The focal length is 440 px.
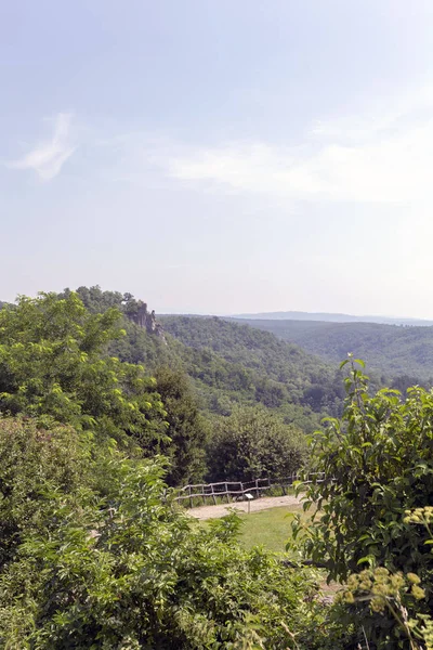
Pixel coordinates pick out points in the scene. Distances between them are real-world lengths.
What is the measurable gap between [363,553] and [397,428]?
35.0 inches

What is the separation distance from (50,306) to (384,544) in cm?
1567

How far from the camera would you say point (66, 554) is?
3471 millimetres

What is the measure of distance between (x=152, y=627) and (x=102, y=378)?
42.4ft

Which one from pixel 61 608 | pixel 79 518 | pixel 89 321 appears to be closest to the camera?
pixel 61 608

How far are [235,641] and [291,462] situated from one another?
898 inches

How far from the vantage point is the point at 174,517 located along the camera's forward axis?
13.7ft

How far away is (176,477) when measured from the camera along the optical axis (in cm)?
2228

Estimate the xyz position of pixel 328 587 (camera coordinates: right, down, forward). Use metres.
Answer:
(1.85, 4.32, 7.24)

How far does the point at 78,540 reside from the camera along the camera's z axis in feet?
12.1

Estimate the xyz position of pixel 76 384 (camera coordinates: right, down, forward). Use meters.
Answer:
(-4.88, 2.05, 15.31)

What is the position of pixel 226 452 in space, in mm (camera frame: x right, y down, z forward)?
(580, 7174, 24797)

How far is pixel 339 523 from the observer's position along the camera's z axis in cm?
346

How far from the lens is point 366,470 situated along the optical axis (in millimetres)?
3236

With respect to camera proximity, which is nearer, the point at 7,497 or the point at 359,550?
the point at 359,550

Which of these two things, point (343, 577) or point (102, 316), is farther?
point (102, 316)

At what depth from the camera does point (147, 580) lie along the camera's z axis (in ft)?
10.5

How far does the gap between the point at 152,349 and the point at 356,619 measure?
233 feet

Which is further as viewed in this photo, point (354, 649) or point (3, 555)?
point (3, 555)

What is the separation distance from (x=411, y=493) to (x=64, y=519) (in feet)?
10.2

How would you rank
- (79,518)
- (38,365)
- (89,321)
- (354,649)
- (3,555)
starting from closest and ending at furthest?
(354,649), (79,518), (3,555), (38,365), (89,321)

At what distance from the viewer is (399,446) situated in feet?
10.3

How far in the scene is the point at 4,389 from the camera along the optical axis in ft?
45.9
